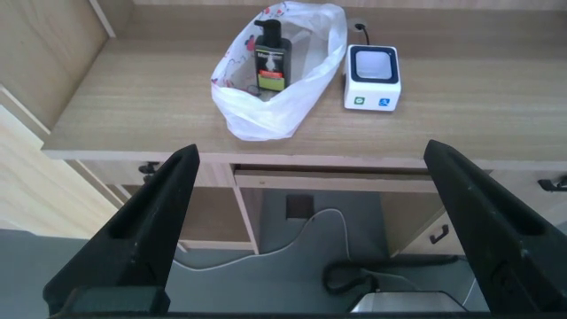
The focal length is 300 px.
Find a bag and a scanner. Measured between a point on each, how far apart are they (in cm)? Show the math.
Bag: at (266, 115), depth ~ 44.1 cm
Scanner: at (372, 76), depth ~ 49.9 cm
Offset in the image plane ~ 19.4 cm
Depth offset = 49.9 - 44.1 = 5.8 cm
Distance = sqrt(offset in the image plane**2 + depth offset**2) = sqrt(19.4**2 + 5.8**2) = 20.2 cm
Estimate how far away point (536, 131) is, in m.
0.500
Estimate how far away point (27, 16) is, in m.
0.484
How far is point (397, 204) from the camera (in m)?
0.996
